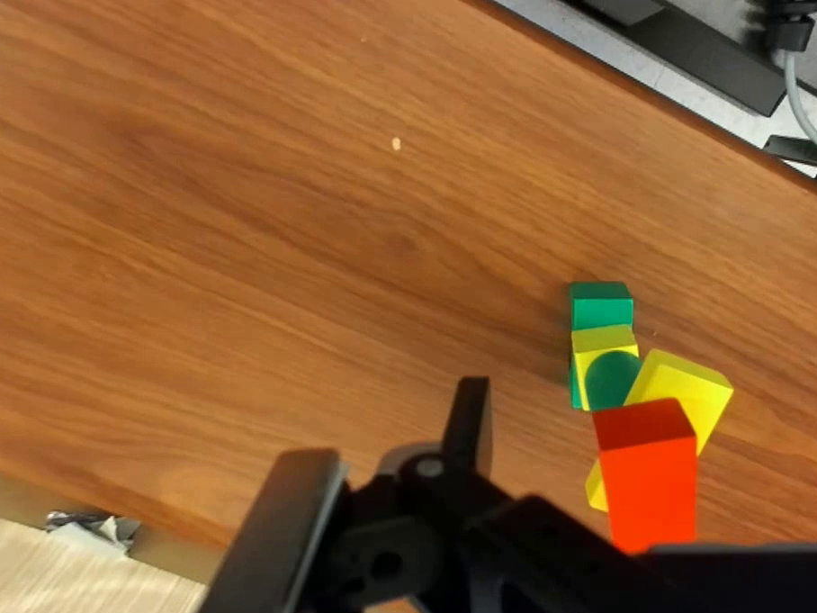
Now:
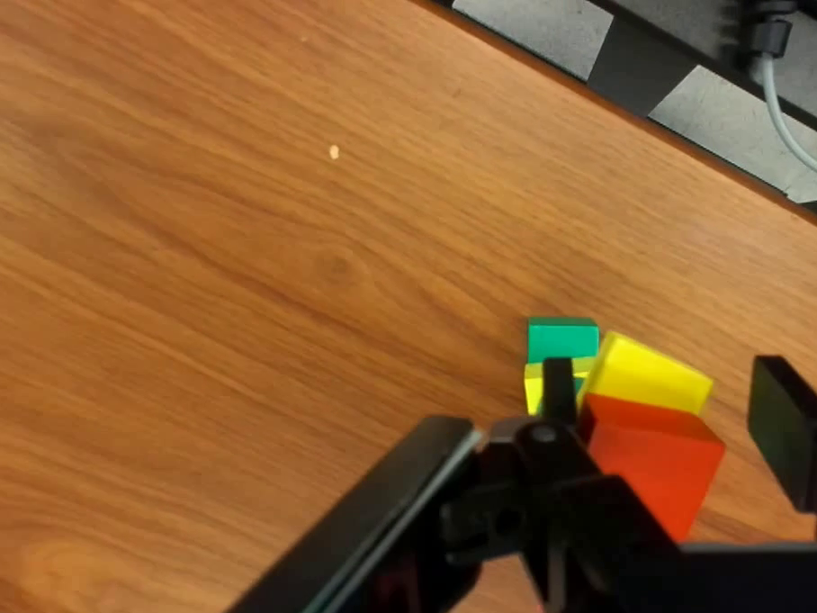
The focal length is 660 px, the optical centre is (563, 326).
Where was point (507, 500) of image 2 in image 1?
on the gripper
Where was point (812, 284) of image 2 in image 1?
[815, 250]
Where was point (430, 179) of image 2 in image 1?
[482, 166]
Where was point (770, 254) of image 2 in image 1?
[781, 225]
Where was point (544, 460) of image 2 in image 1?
on the gripper
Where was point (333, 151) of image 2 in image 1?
[395, 143]
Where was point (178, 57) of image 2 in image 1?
[248, 58]
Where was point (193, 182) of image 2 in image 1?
[272, 172]
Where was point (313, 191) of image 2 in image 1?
[379, 178]
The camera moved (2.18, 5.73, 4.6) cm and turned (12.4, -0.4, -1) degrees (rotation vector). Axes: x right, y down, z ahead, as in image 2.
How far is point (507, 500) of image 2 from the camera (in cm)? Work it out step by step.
Match in image 1: it moves with the camera, so can't triangulate
Depth by eye ≈ 11.6 cm
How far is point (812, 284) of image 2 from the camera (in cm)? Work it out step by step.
Match in image 1: (815, 250)
Lens distortion: small
Corrected for the turn = (815, 250) rotated by (-12.4, 0.4, 1) degrees = (820, 398)
Disparity in y = 398 - 284 = 114 px
Pixels from centre = 398 - 326 = 72 px
Depth = (focal length * move down - pixels from centre * move ahead) / disparity = (660 * 5.73 - 72 * 4.6) / 114 = (3781.8 - 331.2) / 114 = 3450.6 / 114 = 30.3 cm
